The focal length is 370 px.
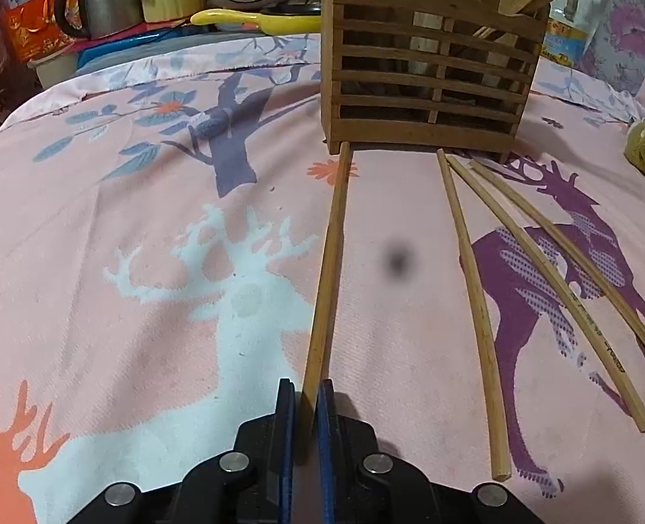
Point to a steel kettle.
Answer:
[99,5]

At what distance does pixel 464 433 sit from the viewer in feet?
0.378

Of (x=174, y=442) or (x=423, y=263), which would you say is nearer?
(x=174, y=442)

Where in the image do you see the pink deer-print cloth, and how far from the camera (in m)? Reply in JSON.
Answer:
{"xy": [77, 263], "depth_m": 0.159}

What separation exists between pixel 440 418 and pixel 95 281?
6.37 inches

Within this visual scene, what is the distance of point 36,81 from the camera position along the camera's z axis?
139.7 centimetres

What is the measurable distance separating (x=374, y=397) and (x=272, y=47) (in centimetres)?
43.0

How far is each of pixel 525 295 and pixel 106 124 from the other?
34.0 cm

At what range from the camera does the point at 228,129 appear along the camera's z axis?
9.80 inches

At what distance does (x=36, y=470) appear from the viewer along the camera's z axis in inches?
3.47

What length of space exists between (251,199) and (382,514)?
165 mm

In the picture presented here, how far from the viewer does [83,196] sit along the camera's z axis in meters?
0.195

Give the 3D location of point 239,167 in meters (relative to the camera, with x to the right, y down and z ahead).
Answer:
(-0.050, -0.058, 0.216)

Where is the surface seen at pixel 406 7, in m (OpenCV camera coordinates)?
(0.050, -0.149, 0.174)

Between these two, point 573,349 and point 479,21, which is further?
point 479,21

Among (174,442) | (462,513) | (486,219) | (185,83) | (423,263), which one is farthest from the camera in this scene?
(185,83)

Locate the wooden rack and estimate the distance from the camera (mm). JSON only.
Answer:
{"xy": [430, 69], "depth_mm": 206}

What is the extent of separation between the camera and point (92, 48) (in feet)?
2.048

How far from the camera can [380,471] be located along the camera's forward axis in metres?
0.071

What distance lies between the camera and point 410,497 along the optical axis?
62 millimetres
